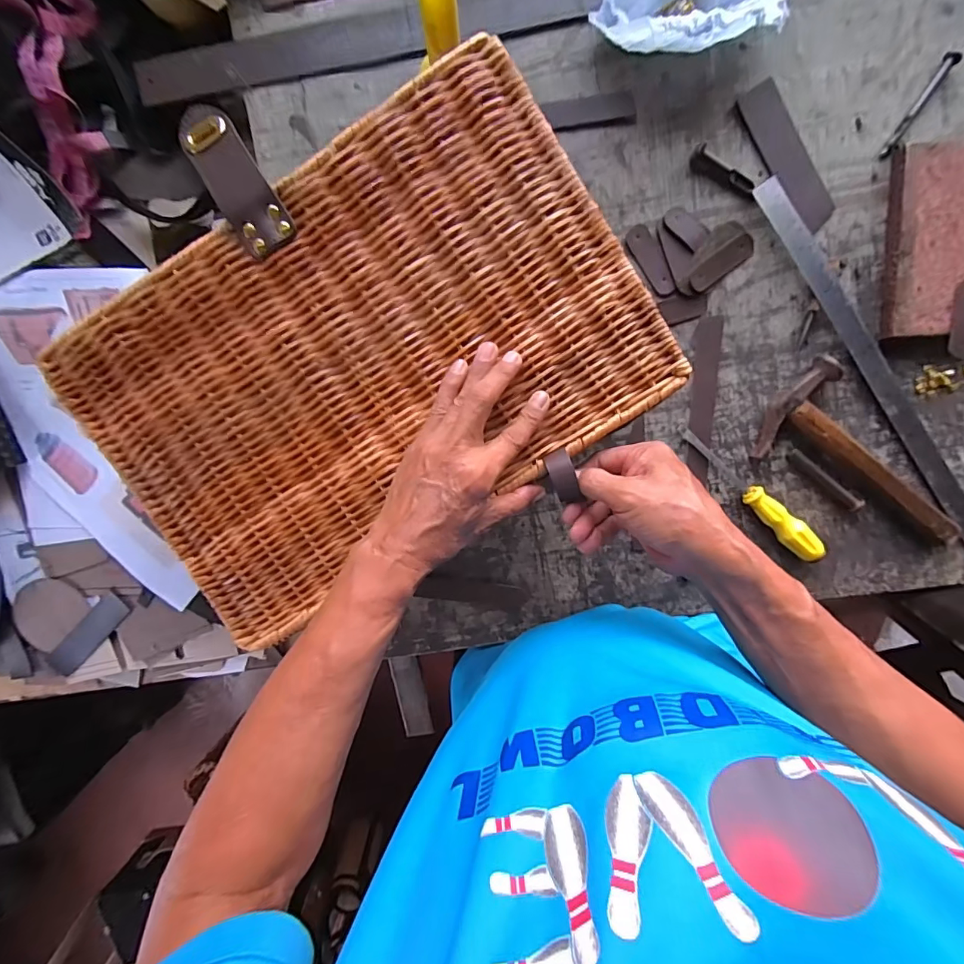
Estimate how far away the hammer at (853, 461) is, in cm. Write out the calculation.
Edge pixels: (815, 357), (947, 543)
Actual size across the line of sight ≈ 24.2 cm
Apparent size = sqrt((947 - 815)^2 + (543 - 357)^2) = 228 px
Focal length ≈ 470 px
Depth = focal length * actual size / apparent size = 470 * 24.2 / 228 = 49.9 cm
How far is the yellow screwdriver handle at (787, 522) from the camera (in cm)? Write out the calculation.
Edge pixels: (745, 491), (822, 559)
Actual size across the line of sight ≈ 11.2 cm
Apparent size = sqrt((822 - 745)^2 + (559 - 491)^2) = 103 px
Depth = focal length * actual size / apparent size = 470 * 11.2 / 103 = 51.1 cm
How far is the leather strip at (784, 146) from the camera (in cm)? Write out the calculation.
Edge pixels: (750, 88), (819, 230)
Actual size across the line of sight ≈ 15.8 cm
Apparent size = sqrt((819 - 750)^2 + (230 - 88)^2) = 158 px
Depth = focal length * actual size / apparent size = 470 * 15.8 / 158 = 47.0 cm
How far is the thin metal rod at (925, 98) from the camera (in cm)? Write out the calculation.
Edge pixels: (959, 51), (878, 159)
Actual size across the line of sight ≈ 13.2 cm
Apparent size = sqrt((959 - 878)^2 + (159 - 51)^2) = 135 px
Depth = focal length * actual size / apparent size = 470 * 13.2 / 135 = 46.0 cm
